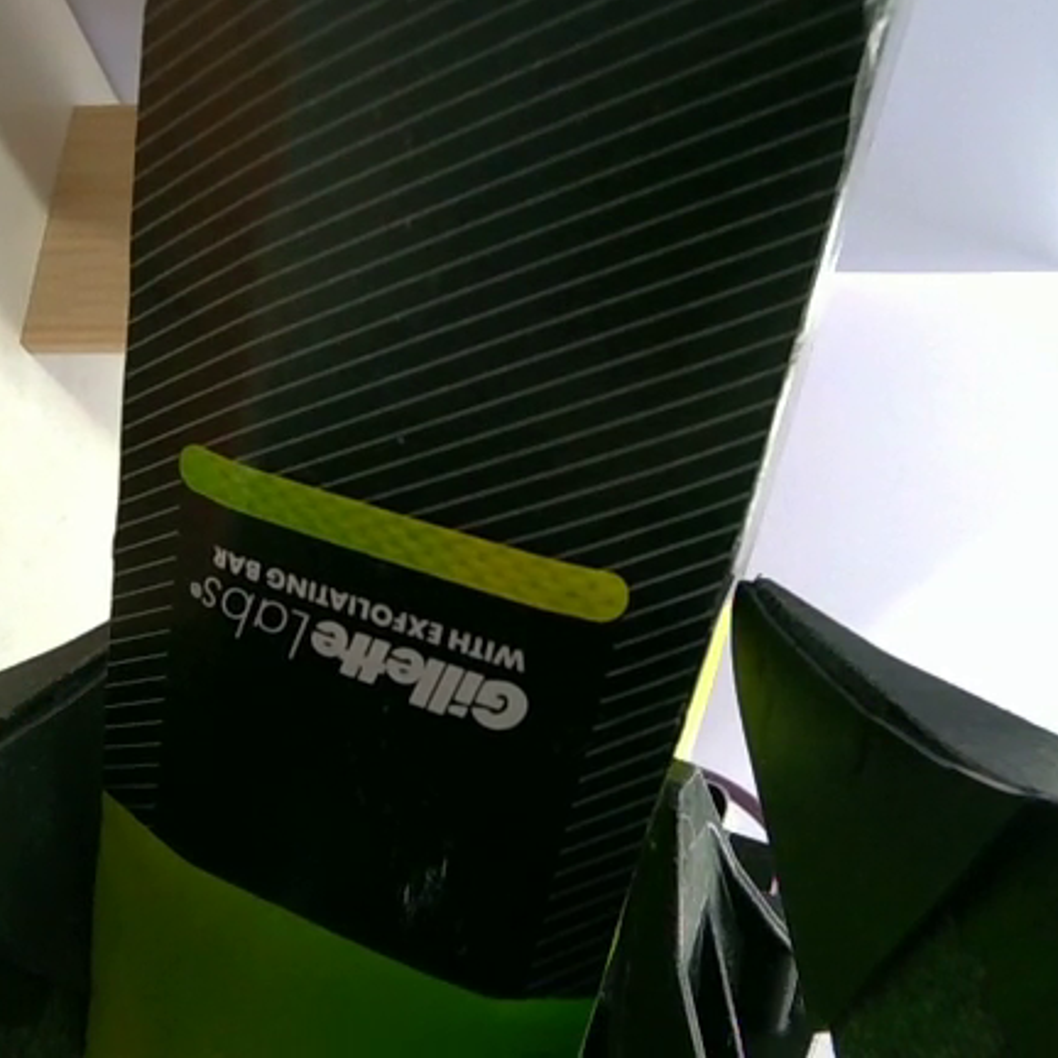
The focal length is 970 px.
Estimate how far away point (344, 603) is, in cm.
9.9
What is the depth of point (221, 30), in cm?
9.4
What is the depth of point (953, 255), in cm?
101.8
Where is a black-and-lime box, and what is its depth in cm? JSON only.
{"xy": [491, 153], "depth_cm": 9.3}
